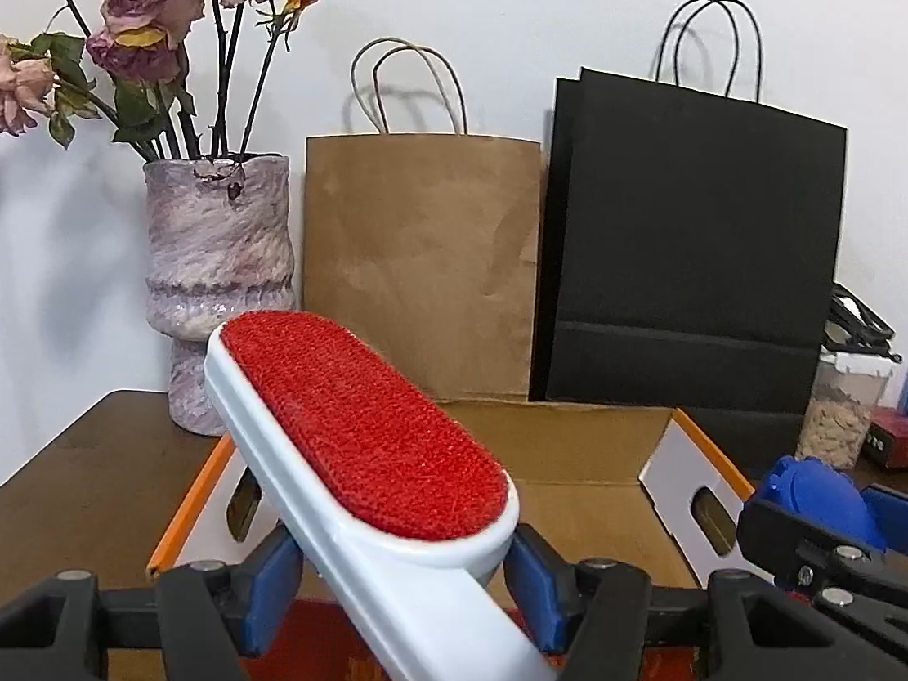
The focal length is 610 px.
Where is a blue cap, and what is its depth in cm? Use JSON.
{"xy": [817, 499], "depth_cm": 15.7}
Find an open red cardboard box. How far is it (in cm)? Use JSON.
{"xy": [606, 486], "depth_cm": 47.9}
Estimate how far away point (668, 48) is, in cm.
48.0
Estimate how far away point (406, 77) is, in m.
0.513
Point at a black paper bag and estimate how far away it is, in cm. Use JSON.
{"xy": [694, 249], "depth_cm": 44.4}
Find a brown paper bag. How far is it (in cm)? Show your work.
Location: (422, 266)
Edge pixels: (304, 212), (537, 224)
Size in the image = sqrt((537 - 304)**2 + (224 - 212)**2) = 233 px
Real size ~ 20.7 cm
Distance = focal length * real size / size in the image = 610 * 20.7 / 233 = 54.2 cm
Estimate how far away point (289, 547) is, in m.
0.134
